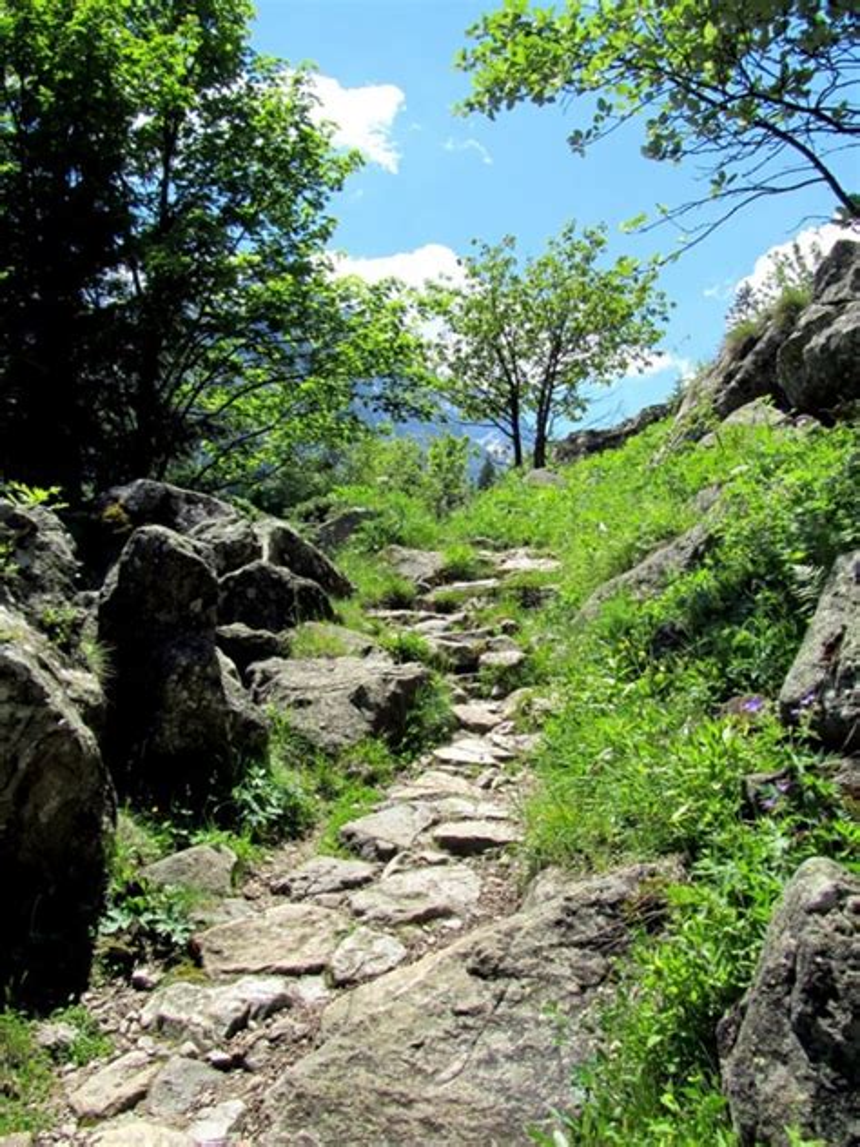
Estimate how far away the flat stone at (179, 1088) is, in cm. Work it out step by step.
Opposite edges: (199, 1060), (168, 1120)
Real span ≈ 30.0 cm
Span in the image = √((199 − 168)² + (1120 − 1060)²) = 68 px
Focal length ≈ 910 px
Depth = focal length × real span ÷ span in the image = 910 × 30.0 ÷ 68 = 401.5 cm
